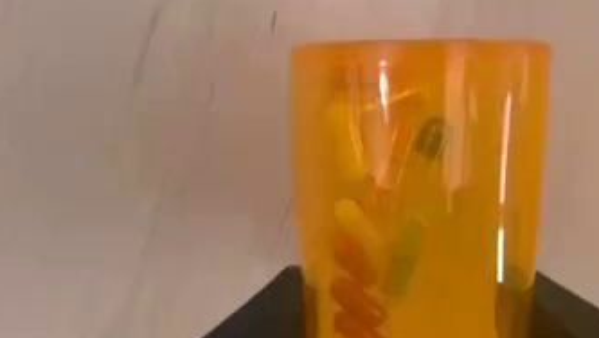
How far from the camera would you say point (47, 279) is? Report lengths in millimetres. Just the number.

132

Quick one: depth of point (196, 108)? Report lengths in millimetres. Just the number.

127

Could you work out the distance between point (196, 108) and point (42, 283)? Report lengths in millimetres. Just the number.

52

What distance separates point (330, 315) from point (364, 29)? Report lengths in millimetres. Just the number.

67

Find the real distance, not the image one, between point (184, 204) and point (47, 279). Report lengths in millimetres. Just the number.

35

